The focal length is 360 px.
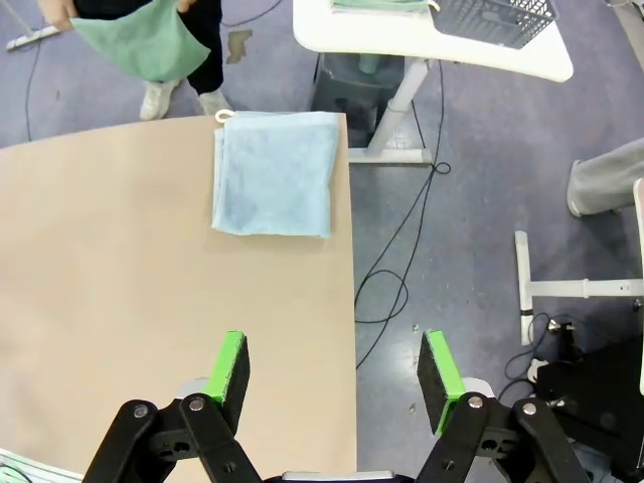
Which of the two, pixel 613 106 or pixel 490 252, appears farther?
pixel 613 106

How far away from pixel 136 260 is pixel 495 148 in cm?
154.1

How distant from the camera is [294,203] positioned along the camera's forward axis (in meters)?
0.490

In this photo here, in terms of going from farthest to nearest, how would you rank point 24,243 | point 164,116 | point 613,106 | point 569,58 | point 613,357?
point 613,106 → point 164,116 → point 613,357 → point 569,58 → point 24,243

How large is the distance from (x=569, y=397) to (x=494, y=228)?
0.780m

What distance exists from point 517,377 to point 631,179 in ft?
3.272

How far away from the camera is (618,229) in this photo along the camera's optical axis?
151.7 centimetres

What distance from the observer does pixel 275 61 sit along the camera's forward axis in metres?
1.480

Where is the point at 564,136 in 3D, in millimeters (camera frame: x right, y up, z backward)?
(1249, 593, -1543)

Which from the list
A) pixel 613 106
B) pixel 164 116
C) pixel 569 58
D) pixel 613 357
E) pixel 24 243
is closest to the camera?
pixel 24 243

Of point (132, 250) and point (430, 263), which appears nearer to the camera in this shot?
point (132, 250)

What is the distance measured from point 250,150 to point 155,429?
46.2cm

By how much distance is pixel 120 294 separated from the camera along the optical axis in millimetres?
489

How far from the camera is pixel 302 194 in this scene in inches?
19.31

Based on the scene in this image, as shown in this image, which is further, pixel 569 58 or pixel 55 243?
pixel 569 58

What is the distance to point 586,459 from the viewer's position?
4.218 feet

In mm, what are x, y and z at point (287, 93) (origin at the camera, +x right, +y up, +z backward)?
(-157, 676, -1466)

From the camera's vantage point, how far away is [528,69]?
58.6cm

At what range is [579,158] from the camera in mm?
1537

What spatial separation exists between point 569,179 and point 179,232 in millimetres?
1792

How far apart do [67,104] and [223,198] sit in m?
1.606

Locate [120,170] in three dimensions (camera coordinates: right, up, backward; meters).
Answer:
(-0.324, 0.127, -0.509)

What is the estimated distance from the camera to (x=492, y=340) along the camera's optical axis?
141.0cm
